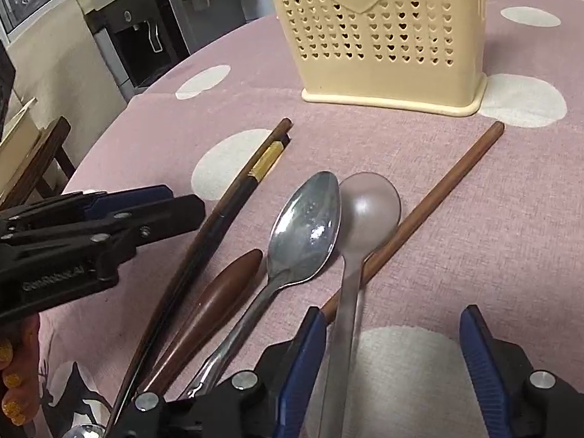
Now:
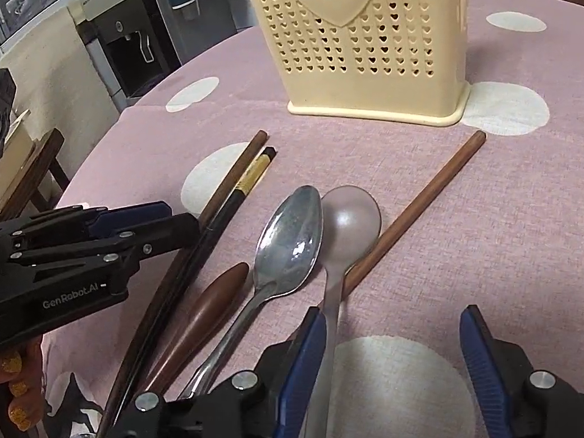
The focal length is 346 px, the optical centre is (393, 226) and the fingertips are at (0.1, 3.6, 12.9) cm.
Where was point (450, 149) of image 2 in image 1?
[469, 139]
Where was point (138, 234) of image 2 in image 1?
[134, 216]
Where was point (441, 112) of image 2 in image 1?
[460, 101]
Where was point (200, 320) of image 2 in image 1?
[211, 308]
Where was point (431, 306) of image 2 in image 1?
[452, 297]
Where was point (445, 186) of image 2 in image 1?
[464, 176]
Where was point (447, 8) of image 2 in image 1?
out of view
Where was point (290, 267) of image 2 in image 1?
[305, 253]
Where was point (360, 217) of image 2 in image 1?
[379, 205]
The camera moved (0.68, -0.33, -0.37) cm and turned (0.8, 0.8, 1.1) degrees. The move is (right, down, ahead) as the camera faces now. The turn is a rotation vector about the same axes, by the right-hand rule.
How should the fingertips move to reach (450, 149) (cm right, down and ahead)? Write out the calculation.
Match in image 1: (469, 139)
Lens distortion: too large to triangulate
Depth ~ 20.0 cm
Right of the camera ~ 3.4 cm
Down from the camera ~ -4.6 cm
From the fingertips = (right, down, depth) - fingertips = (3.4, -4.6, 20.0) - (0.1, 3.6, 12.9) = (3.3, -8.2, 7.1) cm
Between the fingers? no
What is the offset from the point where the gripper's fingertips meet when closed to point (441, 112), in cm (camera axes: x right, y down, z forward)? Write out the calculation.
Match in image 1: (460, 101)
Lens distortion: too large to triangulate
Depth ~ 21.1 cm
Right of the camera ~ 3.1 cm
Down from the camera ~ -7.3 cm
From the fingertips = (right, down, depth) - fingertips = (3.1, -7.3, 21.1) - (0.1, 3.6, 12.9) = (3.0, -10.9, 8.2) cm
Between the fingers? no
